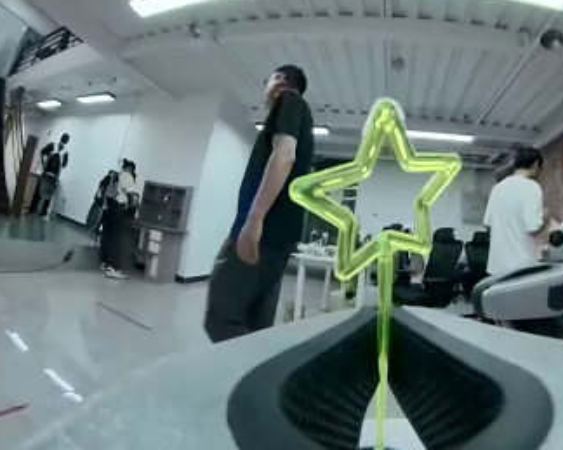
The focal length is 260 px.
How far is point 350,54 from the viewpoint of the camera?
2529 mm

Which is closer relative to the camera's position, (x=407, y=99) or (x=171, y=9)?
(x=171, y=9)

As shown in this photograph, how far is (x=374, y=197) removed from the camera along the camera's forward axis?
431.5 cm

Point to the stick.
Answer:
[381,351]

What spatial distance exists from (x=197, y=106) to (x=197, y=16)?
170.4 centimetres

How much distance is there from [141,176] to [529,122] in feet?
20.54

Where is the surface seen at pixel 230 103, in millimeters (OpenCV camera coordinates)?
(-908, -1898, 4118)

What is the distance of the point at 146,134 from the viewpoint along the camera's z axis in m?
4.39

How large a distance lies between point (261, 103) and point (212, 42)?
5.741 feet

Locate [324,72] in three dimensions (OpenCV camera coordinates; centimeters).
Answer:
(43.7, -194.1, 300.0)

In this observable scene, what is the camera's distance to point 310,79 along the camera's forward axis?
3.25 metres

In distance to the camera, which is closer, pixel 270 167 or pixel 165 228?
pixel 270 167

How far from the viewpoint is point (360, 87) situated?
314.1cm

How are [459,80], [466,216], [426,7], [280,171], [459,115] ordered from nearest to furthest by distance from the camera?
[280,171] < [426,7] < [459,80] < [459,115] < [466,216]

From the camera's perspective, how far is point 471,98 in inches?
100.93

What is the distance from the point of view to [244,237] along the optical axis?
94.3 centimetres

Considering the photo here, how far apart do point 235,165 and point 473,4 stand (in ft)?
13.32

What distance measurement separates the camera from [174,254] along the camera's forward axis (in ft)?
12.69
